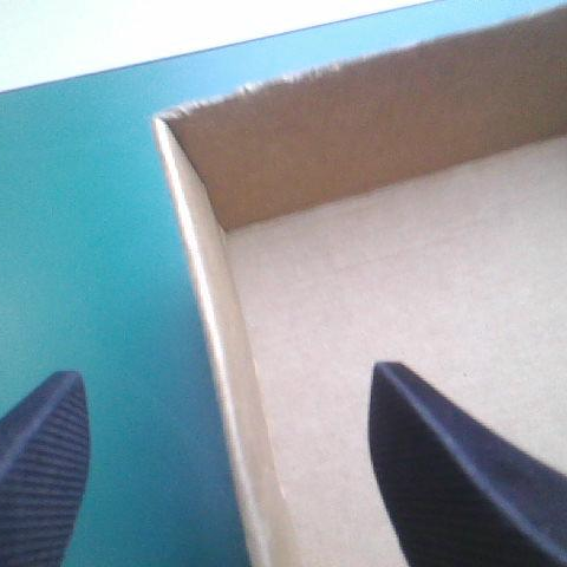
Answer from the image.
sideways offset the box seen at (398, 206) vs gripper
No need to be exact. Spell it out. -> seventy-nine millimetres right
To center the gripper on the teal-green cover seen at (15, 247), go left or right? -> left
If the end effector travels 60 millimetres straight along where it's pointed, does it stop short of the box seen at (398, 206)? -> yes
